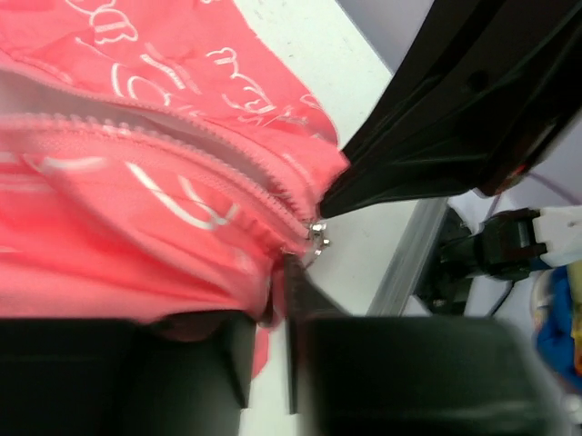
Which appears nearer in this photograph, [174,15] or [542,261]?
[174,15]

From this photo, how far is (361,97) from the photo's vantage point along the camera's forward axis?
56.5cm

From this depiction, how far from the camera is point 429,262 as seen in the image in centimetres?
53.2

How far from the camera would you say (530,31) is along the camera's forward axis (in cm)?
11.3

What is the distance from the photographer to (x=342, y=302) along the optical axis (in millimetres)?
428

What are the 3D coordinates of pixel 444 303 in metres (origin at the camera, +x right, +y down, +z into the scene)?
(0.237, 0.122, 0.526)

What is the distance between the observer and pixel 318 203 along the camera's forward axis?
0.160 m

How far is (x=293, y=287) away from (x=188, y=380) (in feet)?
0.174

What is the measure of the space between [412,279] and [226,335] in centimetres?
47.6

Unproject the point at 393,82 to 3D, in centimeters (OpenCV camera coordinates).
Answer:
(4.6, -5.8, 14.9)

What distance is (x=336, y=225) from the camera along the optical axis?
1.505 feet

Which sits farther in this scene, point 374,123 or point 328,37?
point 328,37

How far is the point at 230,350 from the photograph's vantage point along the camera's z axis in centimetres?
8.0

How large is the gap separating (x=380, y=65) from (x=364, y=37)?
0.058m

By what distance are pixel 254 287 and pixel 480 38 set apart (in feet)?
0.390

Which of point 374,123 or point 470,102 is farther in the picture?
point 374,123

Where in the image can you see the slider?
(317,234)

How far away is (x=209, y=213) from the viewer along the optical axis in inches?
5.40
